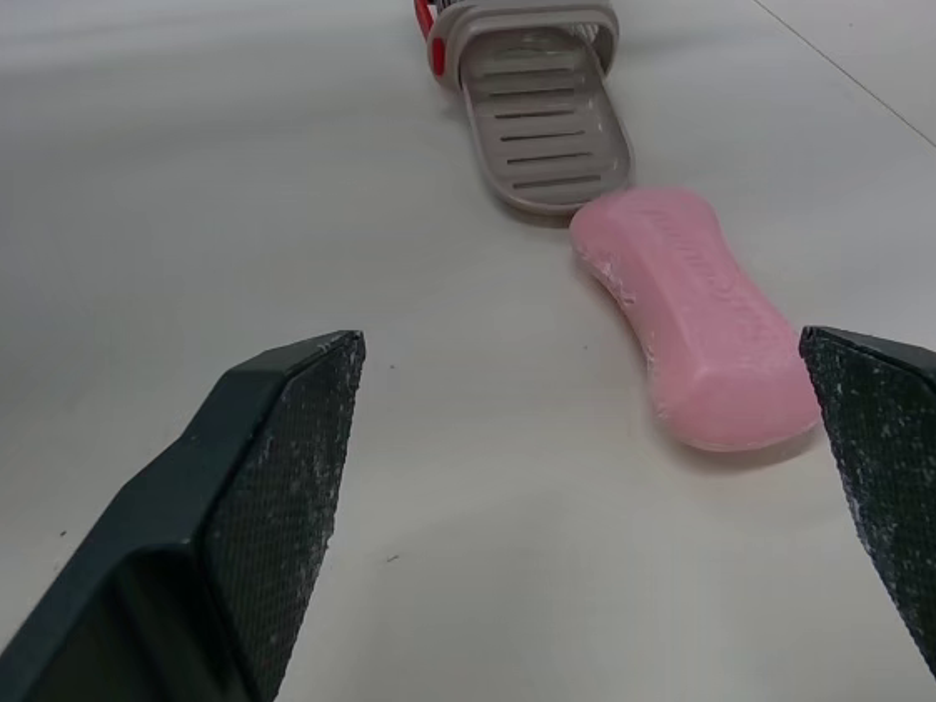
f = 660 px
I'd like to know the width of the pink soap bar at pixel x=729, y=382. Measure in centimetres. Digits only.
4

